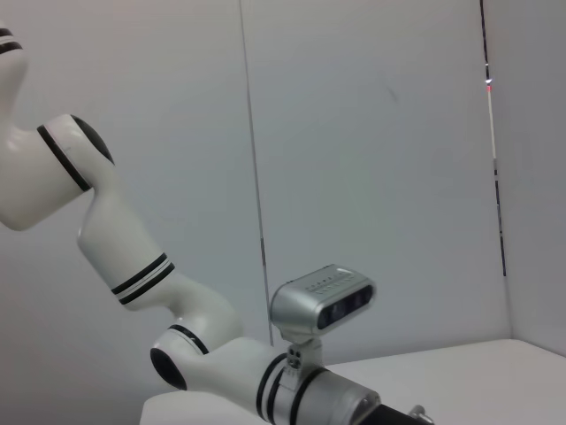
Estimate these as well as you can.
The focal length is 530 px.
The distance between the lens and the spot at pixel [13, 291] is 792 mm.
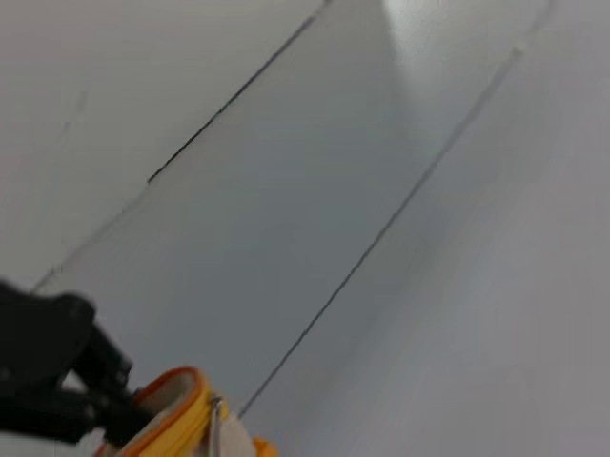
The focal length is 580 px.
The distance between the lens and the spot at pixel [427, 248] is 690 mm.
